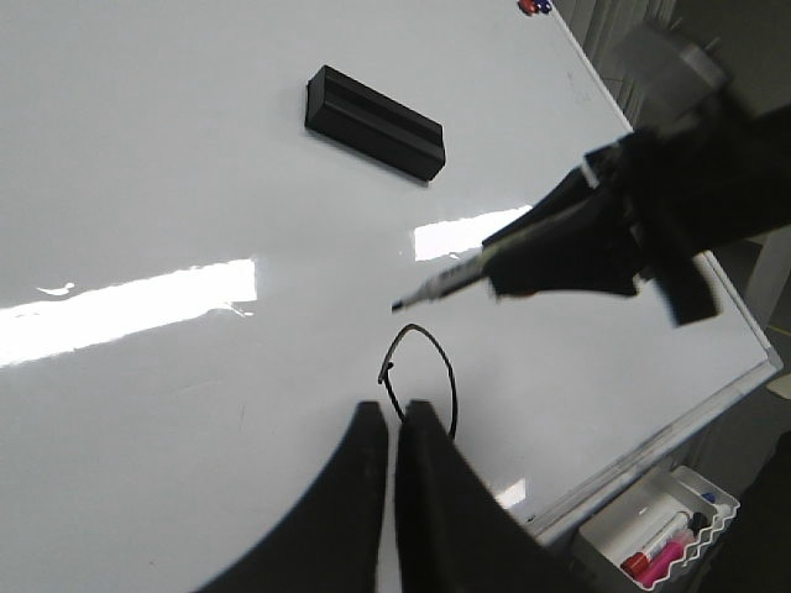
Longest side of the black eraser block — how long?
A: 126 mm
B: 220 mm
A
Let's figure out how wide the black eraser block is.
A: 7 mm
B: 27 mm
C: 53 mm
D: 14 mm
C
Any idea how far the small white tray at (654, 536) is from the whiteboard at (148, 185)?
A: 614 mm
B: 355 mm
A
